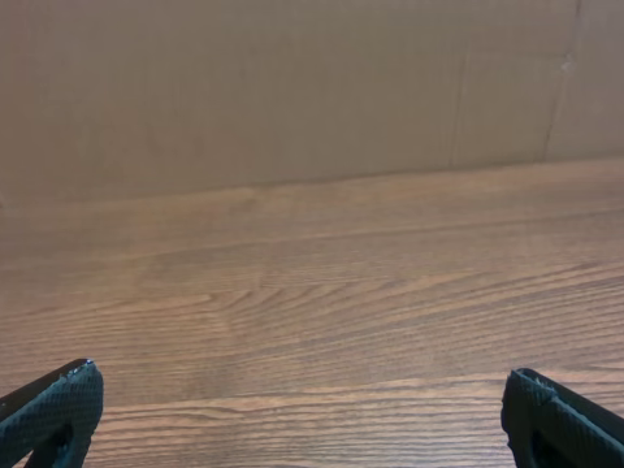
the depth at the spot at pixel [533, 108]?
59 cm.
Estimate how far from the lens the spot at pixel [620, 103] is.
60 cm.
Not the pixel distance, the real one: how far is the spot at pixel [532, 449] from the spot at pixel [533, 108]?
61 cm.
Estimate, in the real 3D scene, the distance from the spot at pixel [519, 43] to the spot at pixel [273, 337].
49 cm.
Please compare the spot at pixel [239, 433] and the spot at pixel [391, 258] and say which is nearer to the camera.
The spot at pixel [239, 433].
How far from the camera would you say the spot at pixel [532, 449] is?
9 cm.
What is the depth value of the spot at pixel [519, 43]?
54 cm.
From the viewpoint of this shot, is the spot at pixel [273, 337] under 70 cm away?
Yes.
